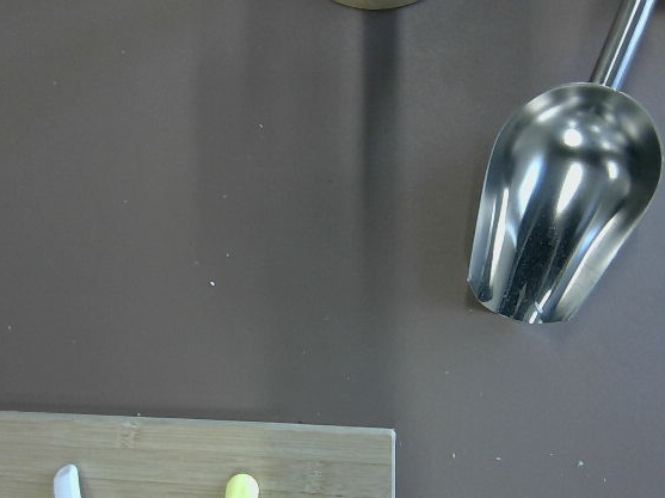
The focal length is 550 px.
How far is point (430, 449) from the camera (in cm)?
37.4
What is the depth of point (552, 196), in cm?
34.3
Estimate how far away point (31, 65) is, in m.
0.43
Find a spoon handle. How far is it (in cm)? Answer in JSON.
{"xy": [630, 23], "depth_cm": 31.7}
